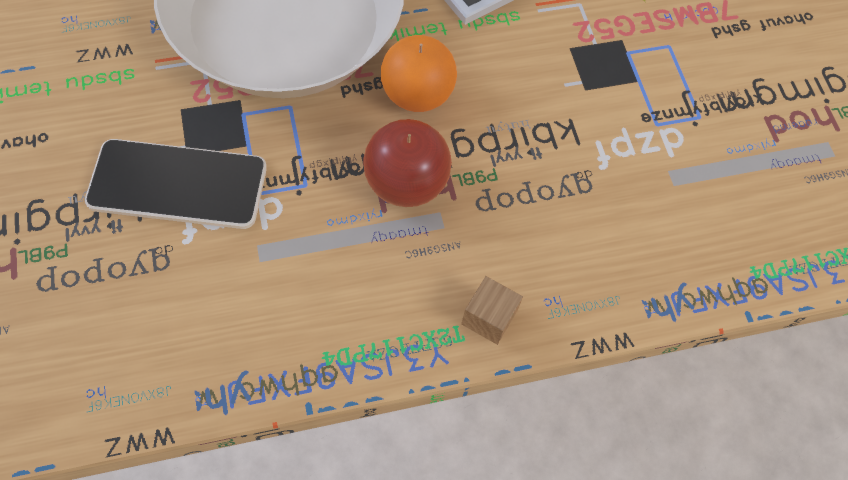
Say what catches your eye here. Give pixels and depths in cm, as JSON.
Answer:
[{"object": "block", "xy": [491, 310], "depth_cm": 72.0}]

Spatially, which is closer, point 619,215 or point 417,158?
point 417,158

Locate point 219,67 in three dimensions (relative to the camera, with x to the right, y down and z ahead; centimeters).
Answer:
(-19.9, -16.8, 85.1)

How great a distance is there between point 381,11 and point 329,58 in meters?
0.07

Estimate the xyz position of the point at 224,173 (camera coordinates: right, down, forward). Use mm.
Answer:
(-181, -60, 795)

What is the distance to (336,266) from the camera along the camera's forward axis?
770 mm

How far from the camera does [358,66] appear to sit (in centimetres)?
80.9

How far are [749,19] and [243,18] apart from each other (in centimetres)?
52.3

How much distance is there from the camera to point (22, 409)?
70.2 cm

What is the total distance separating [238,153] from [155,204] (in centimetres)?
9.0

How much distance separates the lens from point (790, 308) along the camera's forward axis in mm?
774

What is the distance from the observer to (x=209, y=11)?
0.88 metres

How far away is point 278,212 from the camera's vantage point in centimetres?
79.0

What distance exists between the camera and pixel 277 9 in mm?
885

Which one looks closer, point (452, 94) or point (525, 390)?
point (452, 94)

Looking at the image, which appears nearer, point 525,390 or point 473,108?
point 473,108

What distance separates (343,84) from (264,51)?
0.282 feet

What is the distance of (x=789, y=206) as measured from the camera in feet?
2.69
